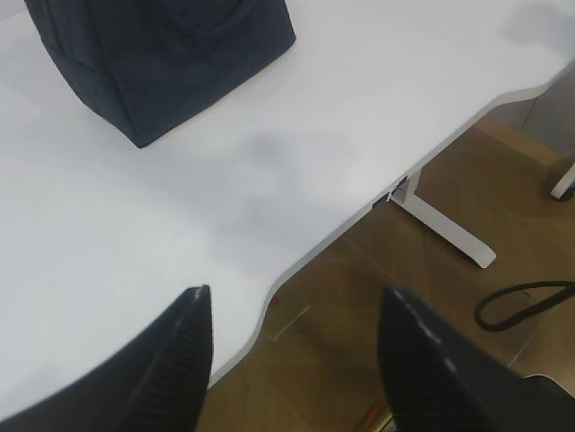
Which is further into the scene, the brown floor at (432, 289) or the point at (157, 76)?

The brown floor at (432, 289)

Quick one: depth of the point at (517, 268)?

107.3 centimeters

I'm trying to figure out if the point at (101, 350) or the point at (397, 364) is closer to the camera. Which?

The point at (397, 364)

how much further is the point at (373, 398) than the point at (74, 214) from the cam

57.2 centimeters

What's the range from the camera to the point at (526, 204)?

119.5 centimeters

